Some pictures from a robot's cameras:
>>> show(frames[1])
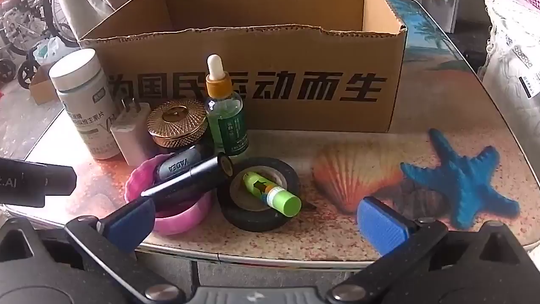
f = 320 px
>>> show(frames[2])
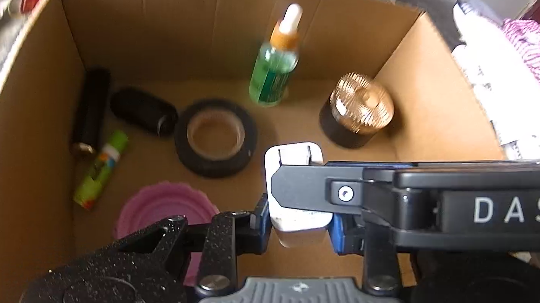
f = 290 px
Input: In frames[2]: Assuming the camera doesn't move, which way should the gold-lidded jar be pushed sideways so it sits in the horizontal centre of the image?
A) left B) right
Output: A
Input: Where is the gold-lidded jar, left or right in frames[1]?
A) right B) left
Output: B
